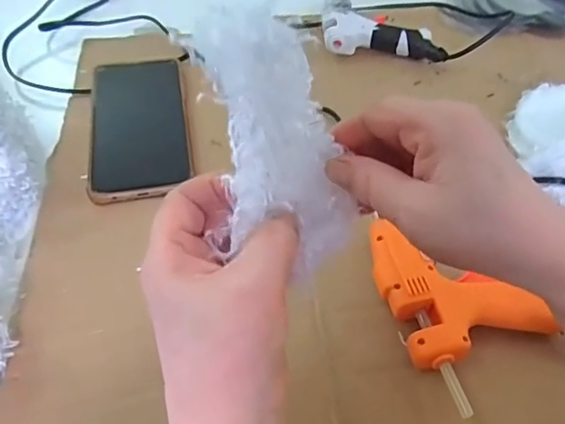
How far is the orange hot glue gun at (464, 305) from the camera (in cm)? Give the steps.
Endpoints: (376, 216), (468, 417)
Actual size ≈ 14.4 cm
Size in pixels = sqrt((468 - 376)^2 + (417 - 216)^2) = 221 px
Focal length ≈ 530 px
Depth = focal length * actual size / size in pixels = 530 * 14.4 / 221 = 34.5 cm
